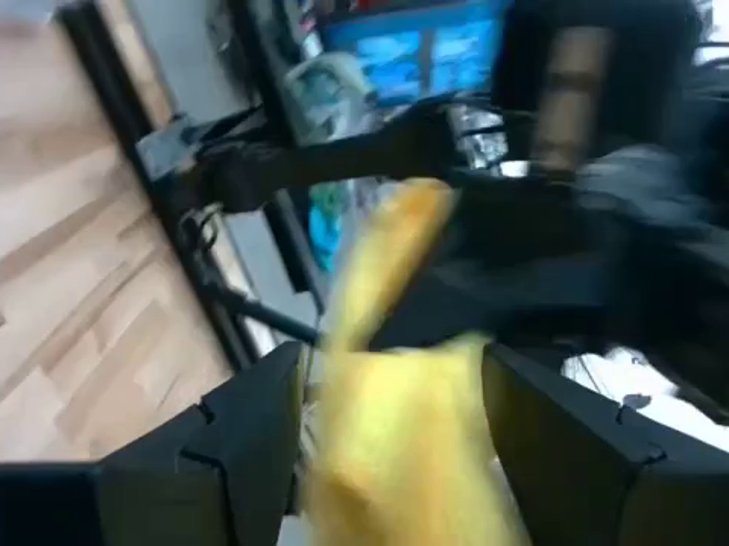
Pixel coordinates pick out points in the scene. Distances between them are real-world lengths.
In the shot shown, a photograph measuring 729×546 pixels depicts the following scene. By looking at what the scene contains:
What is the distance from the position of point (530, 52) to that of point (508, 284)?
8.1 centimetres

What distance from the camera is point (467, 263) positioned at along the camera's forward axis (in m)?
0.161

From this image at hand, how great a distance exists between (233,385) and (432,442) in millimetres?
60

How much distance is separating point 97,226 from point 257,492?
525mm

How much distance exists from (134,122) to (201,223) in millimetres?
152

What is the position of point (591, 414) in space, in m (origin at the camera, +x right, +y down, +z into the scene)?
(0.033, 0.021, 0.073)

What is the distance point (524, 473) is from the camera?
0.085 metres

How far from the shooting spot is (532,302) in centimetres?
15.2

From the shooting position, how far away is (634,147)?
163 millimetres

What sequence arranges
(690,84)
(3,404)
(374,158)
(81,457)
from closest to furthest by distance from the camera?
(690,84)
(3,404)
(81,457)
(374,158)

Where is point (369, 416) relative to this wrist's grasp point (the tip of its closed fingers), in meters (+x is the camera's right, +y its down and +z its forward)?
(-0.005, 0.017, 0.017)

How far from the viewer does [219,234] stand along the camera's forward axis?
77.0 centimetres

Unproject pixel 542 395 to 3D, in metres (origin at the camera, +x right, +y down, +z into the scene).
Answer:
(0.030, 0.021, 0.083)

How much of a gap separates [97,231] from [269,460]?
518 mm

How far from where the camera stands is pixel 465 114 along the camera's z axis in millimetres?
449

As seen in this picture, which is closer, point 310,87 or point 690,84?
point 690,84

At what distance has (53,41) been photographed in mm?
514

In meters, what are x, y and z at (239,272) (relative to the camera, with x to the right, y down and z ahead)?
(-0.211, -0.001, 0.819)

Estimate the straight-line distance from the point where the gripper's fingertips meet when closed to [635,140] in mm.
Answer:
113

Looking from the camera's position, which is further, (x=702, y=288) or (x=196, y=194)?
(x=196, y=194)

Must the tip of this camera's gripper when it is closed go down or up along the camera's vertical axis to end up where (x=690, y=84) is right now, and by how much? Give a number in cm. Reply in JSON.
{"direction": "up", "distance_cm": 7.7}

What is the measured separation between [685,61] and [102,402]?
49.8 centimetres

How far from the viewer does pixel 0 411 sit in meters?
0.352

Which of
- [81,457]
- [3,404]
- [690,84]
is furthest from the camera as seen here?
[81,457]

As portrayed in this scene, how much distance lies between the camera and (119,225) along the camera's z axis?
0.550 meters

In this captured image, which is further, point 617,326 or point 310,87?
point 310,87

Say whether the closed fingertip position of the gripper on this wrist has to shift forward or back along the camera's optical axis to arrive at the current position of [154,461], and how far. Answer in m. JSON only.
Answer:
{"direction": "back", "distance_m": 0.053}
